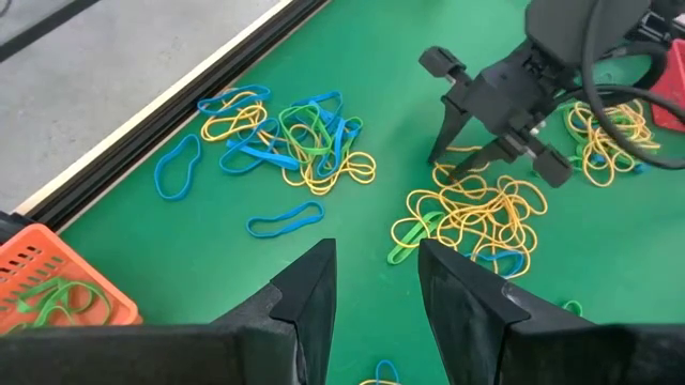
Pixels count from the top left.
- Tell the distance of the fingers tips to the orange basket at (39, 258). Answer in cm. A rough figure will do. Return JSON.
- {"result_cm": 31}
